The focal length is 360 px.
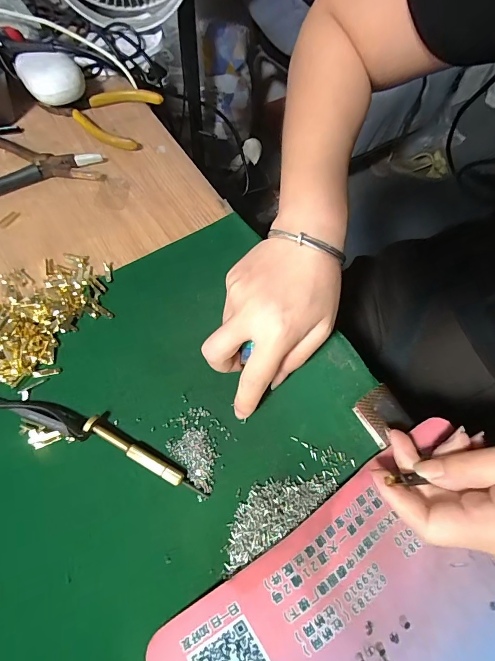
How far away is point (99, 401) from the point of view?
10.36 inches

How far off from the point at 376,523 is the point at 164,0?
0.571 m

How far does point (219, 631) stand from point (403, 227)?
53.90 inches

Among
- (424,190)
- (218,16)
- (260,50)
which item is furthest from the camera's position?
(424,190)

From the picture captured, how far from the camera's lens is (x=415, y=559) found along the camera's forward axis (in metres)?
0.229

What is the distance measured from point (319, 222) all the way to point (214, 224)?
0.421ft

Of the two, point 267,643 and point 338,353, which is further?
point 338,353

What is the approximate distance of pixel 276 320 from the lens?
223mm

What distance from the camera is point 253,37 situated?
1.166 metres

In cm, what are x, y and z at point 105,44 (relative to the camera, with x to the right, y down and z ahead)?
(-15.9, -32.0, 40.3)

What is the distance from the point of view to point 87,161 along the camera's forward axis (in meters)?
0.349

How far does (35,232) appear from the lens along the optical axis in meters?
0.321

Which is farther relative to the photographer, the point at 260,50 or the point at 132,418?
the point at 260,50

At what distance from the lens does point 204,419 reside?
0.855ft

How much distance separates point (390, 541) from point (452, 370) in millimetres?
182

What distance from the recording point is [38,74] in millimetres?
352

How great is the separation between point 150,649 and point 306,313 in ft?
0.702

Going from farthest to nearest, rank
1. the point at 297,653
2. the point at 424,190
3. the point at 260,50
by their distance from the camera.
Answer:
the point at 424,190
the point at 260,50
the point at 297,653

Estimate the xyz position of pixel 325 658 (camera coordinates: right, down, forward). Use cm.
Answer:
(4.5, 18.7, 20.6)

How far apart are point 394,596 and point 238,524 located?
0.103 meters

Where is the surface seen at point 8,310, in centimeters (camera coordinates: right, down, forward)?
(-19.0, -1.6, 28.5)

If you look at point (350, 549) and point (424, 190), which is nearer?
point (350, 549)

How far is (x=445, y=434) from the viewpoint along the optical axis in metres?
0.253
